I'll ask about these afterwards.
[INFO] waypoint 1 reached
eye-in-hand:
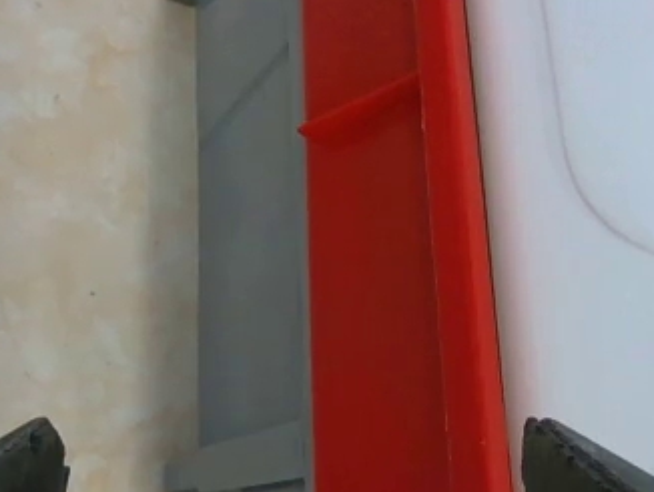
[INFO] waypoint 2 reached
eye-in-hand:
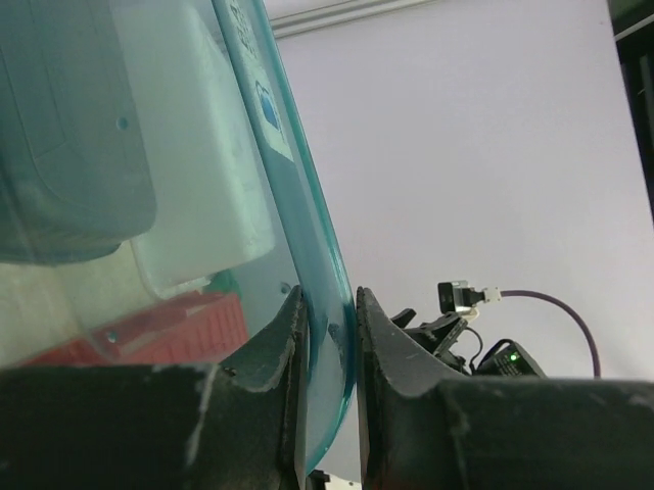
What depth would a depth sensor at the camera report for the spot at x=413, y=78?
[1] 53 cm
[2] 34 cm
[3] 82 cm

[3]

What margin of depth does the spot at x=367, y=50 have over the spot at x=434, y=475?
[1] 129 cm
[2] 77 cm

[2]

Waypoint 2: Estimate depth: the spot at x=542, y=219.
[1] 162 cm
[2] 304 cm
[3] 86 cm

[3]

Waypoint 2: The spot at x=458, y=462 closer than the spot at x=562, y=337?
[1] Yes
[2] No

[1]

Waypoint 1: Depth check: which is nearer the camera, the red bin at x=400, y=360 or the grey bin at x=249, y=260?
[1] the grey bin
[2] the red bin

[2]

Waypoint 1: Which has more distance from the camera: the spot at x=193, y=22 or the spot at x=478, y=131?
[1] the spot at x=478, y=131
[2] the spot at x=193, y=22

[2]

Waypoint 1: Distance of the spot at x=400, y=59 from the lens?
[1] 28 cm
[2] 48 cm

[1]

